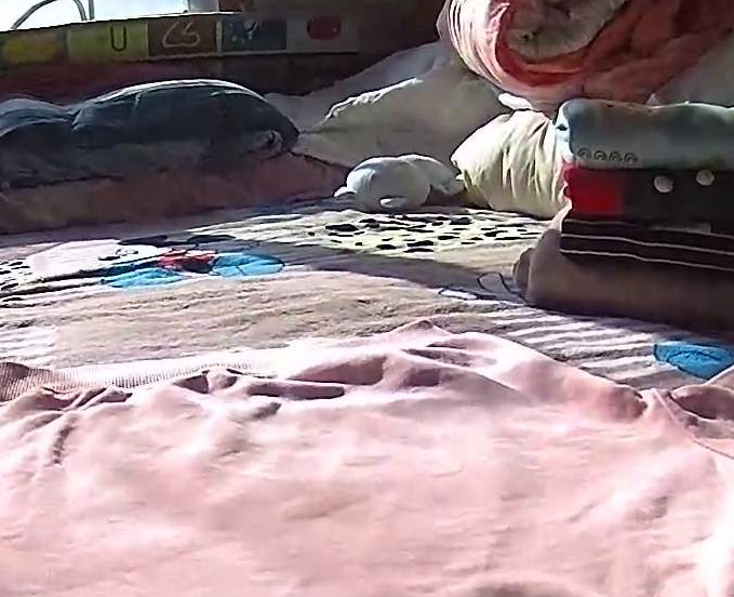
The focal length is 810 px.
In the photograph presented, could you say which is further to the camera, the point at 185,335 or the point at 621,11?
the point at 621,11

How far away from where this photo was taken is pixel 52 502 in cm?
29.0

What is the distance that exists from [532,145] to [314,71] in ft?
2.935

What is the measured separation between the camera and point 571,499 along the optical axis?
300 mm

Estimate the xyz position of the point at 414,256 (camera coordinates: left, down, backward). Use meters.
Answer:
(-0.050, -0.044, -0.846)

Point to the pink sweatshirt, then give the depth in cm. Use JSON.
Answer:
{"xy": [355, 490], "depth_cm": 30.4}

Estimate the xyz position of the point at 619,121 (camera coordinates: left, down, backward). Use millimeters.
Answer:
(-192, -135, -577)

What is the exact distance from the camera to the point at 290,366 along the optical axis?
469 mm

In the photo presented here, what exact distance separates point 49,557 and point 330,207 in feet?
3.480

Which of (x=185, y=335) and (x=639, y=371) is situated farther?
(x=185, y=335)

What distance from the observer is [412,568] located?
25.1 centimetres

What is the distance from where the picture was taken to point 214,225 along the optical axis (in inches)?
45.98

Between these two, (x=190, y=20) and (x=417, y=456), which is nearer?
(x=417, y=456)

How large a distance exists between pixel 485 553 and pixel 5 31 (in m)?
1.717

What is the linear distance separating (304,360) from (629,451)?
20.0 centimetres

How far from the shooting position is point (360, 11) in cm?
194.4

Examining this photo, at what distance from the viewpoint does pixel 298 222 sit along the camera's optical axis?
1132mm

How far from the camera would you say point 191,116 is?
4.667 ft
